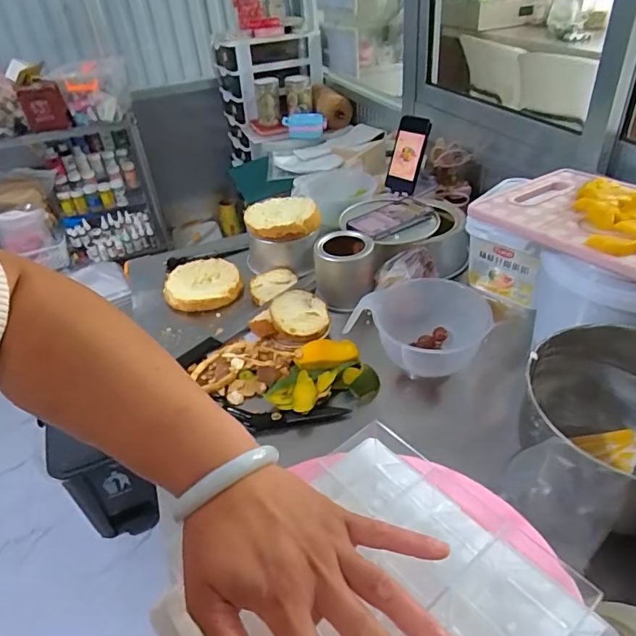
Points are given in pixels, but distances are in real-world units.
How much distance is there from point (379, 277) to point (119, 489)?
878 mm

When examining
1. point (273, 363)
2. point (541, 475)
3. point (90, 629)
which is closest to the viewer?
point (541, 475)

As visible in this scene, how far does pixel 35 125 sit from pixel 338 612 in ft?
5.419

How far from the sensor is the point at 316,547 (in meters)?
0.288

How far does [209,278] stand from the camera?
89.9 cm

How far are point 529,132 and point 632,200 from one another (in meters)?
0.465

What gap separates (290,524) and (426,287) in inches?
18.82

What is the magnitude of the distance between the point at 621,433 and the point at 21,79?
5.510 feet

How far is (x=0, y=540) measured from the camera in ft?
4.350

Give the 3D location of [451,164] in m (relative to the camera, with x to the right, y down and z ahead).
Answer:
(0.299, -0.344, 1.106)

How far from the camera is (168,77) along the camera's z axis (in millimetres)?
2118

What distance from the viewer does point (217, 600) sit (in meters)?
0.270

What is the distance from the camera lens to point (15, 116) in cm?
148.2

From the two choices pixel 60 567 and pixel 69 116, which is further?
pixel 69 116

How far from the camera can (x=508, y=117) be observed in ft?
3.396

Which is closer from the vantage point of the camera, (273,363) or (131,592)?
(273,363)

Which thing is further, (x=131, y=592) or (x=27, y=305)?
(x=131, y=592)

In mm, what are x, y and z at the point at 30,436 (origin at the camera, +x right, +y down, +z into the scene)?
(-861, 355, 1482)

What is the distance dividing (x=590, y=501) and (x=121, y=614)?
1.166 meters

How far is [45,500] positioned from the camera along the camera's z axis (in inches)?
54.89

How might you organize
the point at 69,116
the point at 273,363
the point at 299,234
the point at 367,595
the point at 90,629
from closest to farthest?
the point at 367,595 < the point at 273,363 < the point at 299,234 < the point at 90,629 < the point at 69,116

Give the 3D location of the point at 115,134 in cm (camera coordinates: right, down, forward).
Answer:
(-70.5, -63.9, 172.2)

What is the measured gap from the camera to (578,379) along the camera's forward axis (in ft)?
1.985
